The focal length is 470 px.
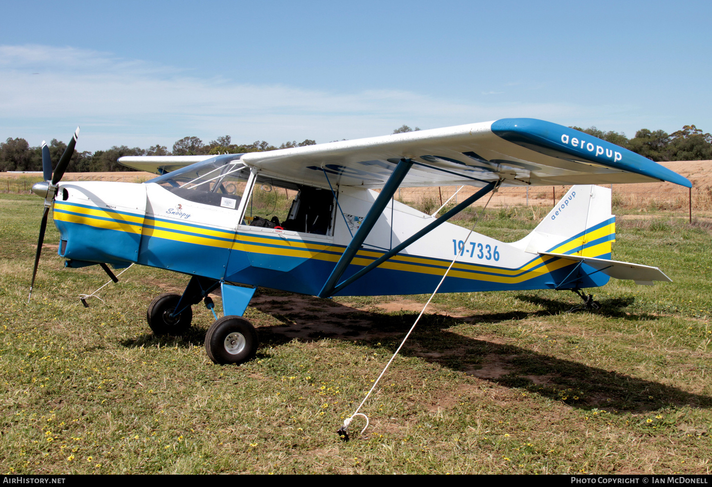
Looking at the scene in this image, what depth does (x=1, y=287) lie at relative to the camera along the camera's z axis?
846cm

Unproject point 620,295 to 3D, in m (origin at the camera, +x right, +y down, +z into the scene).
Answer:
(5.47, 1.07, 9.74)

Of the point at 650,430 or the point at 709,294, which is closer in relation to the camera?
the point at 650,430

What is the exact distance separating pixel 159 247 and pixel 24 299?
3.87 metres

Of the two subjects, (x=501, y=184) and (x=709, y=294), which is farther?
(x=709, y=294)

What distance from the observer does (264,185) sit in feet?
21.8

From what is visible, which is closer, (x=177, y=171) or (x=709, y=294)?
(x=177, y=171)

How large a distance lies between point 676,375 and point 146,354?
6.34 metres

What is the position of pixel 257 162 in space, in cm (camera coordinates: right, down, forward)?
(-128, -106, 616)

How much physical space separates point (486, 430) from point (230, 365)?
9.64 ft

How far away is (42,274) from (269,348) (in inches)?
259

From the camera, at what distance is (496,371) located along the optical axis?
229 inches

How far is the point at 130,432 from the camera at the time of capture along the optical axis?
3873 mm

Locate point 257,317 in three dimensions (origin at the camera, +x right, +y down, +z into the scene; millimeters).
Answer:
(-1690, 1275, 8094)

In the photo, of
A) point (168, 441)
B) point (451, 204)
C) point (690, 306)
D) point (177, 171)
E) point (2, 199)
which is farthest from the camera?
point (2, 199)

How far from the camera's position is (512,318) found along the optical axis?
27.7ft

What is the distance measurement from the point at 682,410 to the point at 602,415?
833 millimetres

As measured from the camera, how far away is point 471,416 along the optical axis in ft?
14.7

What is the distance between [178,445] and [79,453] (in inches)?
27.4

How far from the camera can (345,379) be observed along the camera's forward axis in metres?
5.25

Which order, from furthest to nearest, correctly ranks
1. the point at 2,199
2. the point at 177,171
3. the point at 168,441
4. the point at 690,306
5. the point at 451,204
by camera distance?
1. the point at 2,199
2. the point at 451,204
3. the point at 690,306
4. the point at 177,171
5. the point at 168,441

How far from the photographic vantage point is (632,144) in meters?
56.0

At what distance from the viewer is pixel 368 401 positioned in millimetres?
4699
